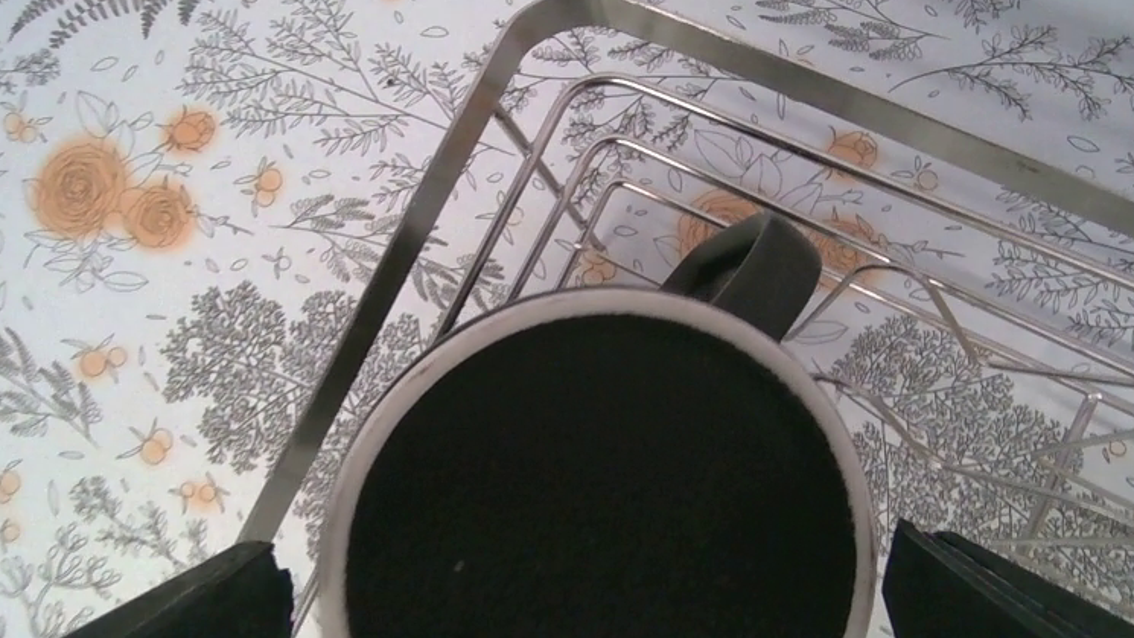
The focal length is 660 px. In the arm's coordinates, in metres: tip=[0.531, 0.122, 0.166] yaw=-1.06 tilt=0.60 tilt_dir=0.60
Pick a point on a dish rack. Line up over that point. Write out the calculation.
Dish rack: pixel (1128, 396)
Spot straight below the gripper: (600, 574)
Error right in the picture ≈ 0.176 m
Error up in the picture ≈ 0.034 m
Picture right, in the arm's axes = (cos(yaw), sin(yaw)) = (cos(-1.06), sin(-1.06)) = (0.489, -0.872)
Picture up, in the arm's axes = (-sin(yaw), cos(yaw)) = (0.872, 0.489)
Move = error right × picture right + error up × picture up = 0.176 × (0.489, -0.872) + 0.034 × (0.872, 0.489) = (0.116, -0.137) m
Target = tip + move = (0.531, 0.122) + (0.116, -0.137) = (0.647, -0.015) m
Distance to move = √(0.116² + (-0.137)²) = 0.180 m
Lined up before the move (within 0.02 m)? 0.180 ≥ 0.02, so no
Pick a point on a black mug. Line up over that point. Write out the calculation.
Black mug: pixel (595, 542)
Spot straight below the gripper: (600, 574)
Error right in the picture ≈ 0.000 m
Error up in the picture ≈ 0.004 m
Picture right, in the arm's axes = (cos(yaw), sin(yaw)) = (cos(-1.06), sin(-1.06)) = (0.489, -0.872)
Picture up, in the arm's axes = (-sin(yaw), cos(yaw)) = (0.872, 0.489)
Move = error right × picture right + error up × picture up = 0.000 × (0.489, -0.872) + 0.004 × (0.872, 0.489) = (0.003, 0.002) m
Target = tip + move = (0.531, 0.122) + (0.003, 0.002) = (0.534, 0.124) m
Distance to move = √(0.003² + 0.002²) = 0.004 m
Lined up before the move (within 0.02 m)? 0.004 < 0.02, so yes
